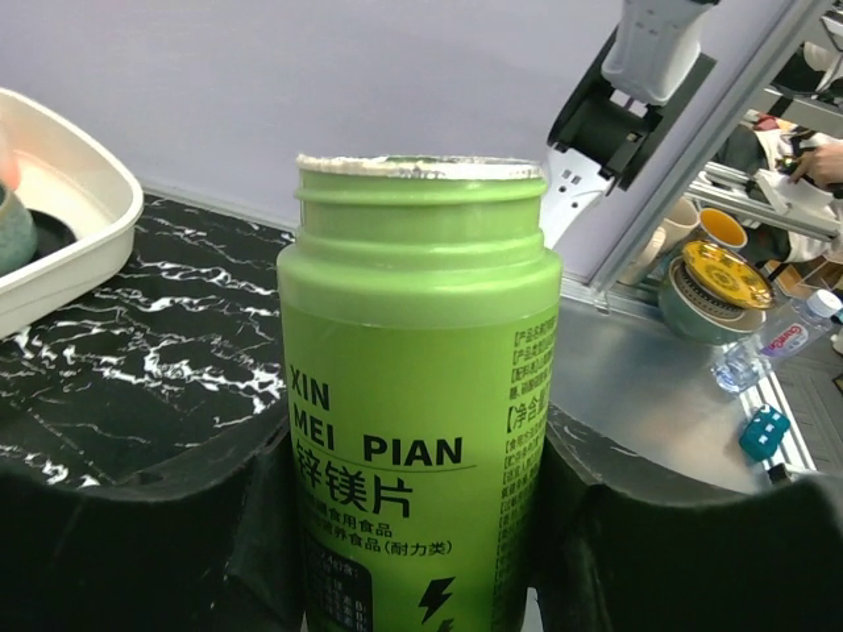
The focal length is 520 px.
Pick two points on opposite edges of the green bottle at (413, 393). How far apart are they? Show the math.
Real span ≈ 4.6 cm
Edge pixels: (287, 393), (548, 393)
Span in pixels = 548 − 287 = 261 px
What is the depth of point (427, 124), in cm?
65.0
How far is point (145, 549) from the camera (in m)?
0.051
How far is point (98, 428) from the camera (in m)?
0.478
